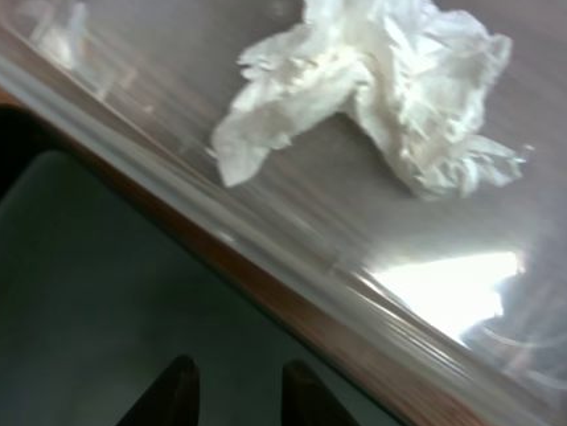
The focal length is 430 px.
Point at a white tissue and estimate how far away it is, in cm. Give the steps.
Location: (386, 60)
Edge pixels: (239, 92), (487, 92)
Apparent size = 487 - 239 = 248 px
True size ~ 8.7 cm
Distance from the camera = focal length * true size / apparent size = 430 * 8.7 / 248 = 15.1 cm
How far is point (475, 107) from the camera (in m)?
0.15
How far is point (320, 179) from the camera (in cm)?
19.0
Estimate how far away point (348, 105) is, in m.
0.16
